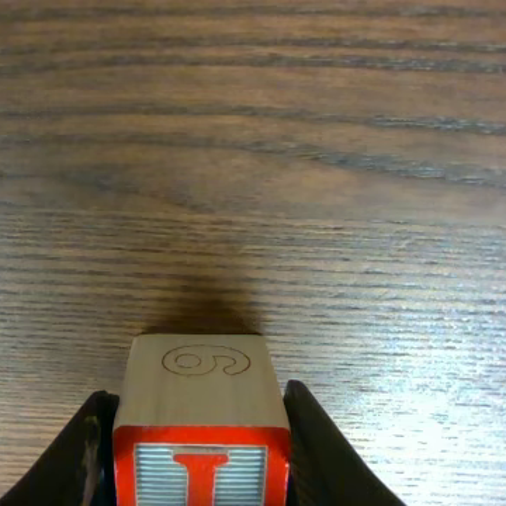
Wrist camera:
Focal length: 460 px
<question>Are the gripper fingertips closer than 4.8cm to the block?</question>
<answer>Yep</answer>
